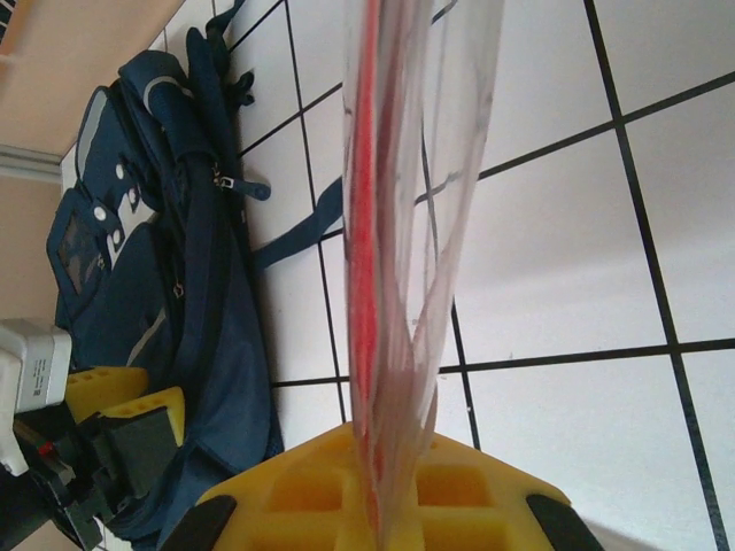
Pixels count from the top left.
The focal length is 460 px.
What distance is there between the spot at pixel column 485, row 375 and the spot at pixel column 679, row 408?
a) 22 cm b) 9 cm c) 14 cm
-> b
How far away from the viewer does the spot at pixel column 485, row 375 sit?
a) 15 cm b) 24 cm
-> b
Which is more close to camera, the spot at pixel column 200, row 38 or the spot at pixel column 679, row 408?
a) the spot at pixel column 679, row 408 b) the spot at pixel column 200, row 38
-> a
